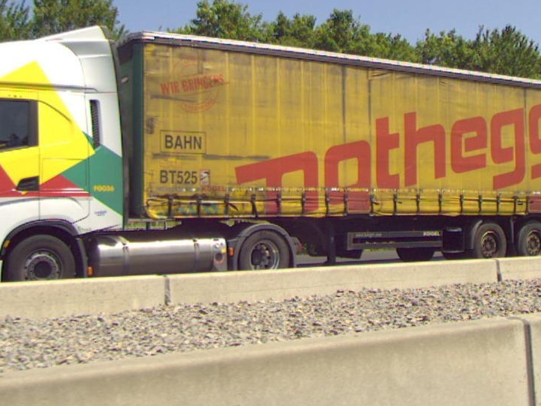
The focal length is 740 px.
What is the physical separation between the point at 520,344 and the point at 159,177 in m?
8.50

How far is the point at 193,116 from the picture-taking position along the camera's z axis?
11.9 meters

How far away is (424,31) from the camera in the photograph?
60182 mm

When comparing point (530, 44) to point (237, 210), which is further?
point (530, 44)

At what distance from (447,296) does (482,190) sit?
1020 centimetres

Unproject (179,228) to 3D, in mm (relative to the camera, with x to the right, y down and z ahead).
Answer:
(-1465, 389, 11844)

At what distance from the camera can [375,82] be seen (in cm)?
1395

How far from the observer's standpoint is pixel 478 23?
60933mm

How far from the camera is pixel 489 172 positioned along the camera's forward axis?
1557cm

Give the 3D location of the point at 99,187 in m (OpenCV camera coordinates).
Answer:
(-2.59, -0.23, 11.03)

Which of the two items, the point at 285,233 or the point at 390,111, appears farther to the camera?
the point at 390,111

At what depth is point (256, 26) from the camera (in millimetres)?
51336

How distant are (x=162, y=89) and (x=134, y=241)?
239cm

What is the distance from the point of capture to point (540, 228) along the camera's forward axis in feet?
55.3

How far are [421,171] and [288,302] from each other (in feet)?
32.1

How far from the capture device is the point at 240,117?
12.3 meters

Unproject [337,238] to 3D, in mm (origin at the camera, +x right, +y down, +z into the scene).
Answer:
(1216, 623, 13528)

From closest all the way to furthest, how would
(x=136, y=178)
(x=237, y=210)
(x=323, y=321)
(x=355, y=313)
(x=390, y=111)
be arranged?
(x=323, y=321), (x=355, y=313), (x=136, y=178), (x=237, y=210), (x=390, y=111)

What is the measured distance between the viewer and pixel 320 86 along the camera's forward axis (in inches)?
516

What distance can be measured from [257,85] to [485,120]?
566 cm

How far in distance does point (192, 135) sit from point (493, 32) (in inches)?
2118

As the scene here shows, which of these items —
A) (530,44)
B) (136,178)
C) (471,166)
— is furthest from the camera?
(530,44)

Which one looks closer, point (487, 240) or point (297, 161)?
point (297, 161)
